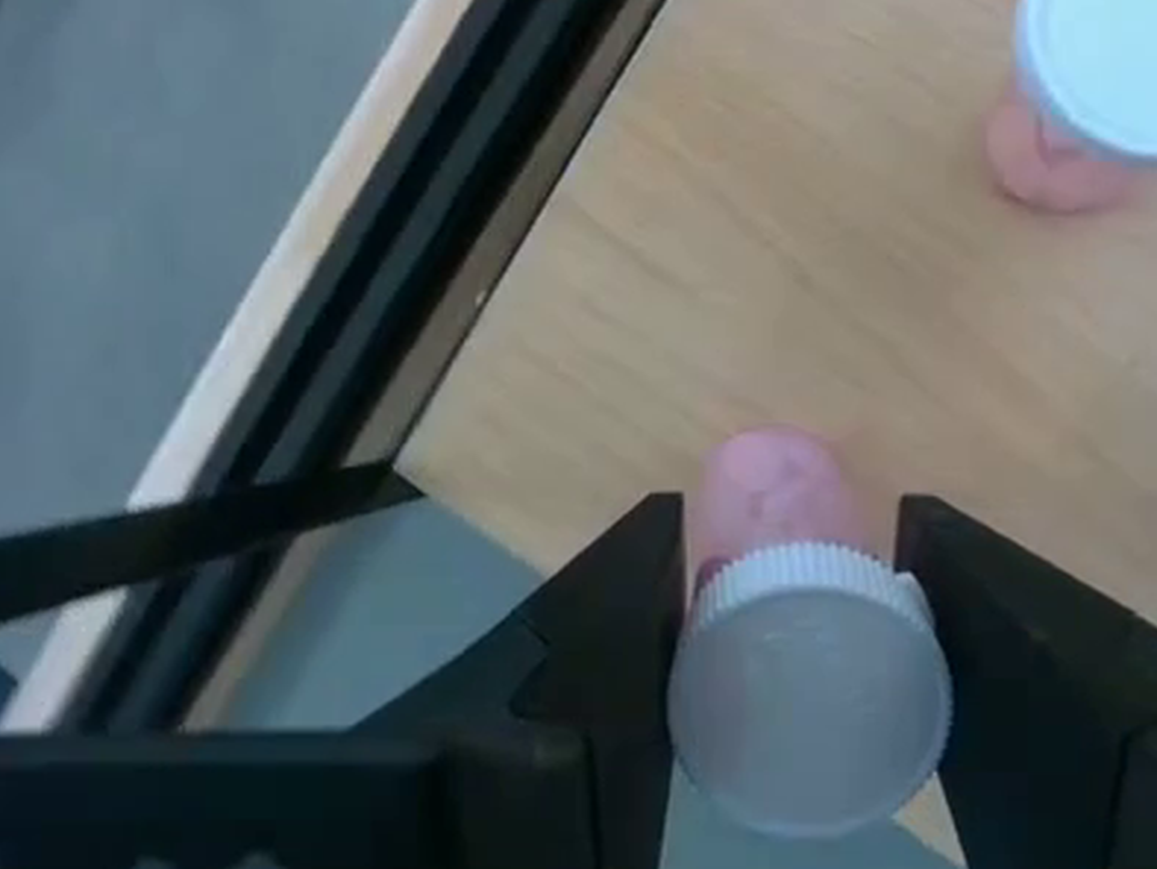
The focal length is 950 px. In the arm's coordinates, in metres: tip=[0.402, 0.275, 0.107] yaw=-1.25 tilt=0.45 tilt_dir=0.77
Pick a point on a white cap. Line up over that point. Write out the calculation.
White cap: pixel (811, 688)
Where the gripper would land: (794, 535)
Error right in the image: about 0.005 m
Error up in the image: about -0.009 m
Image right, in the arm's axes = (cos(yaw), sin(yaw)) = (cos(-1.25), sin(-1.25)) = (0.315, -0.949)
Image up, in the arm's axes = (-sin(yaw), cos(yaw)) = (0.949, 0.315)
Move = error right * image right + error up * image up = 0.005 * (0.315, -0.949) + (-0.009) * (0.949, 0.315) = (-0.007, -0.008) m
Target = tip + move = (0.402, 0.275) + (-0.007, -0.008) = (0.395, 0.267) m
Distance to move = sqrt((-0.007)^2 + (-0.008)^2) = 0.011 m
Lined up already (within 0.02 m)? 0.011 < 0.02, so yes
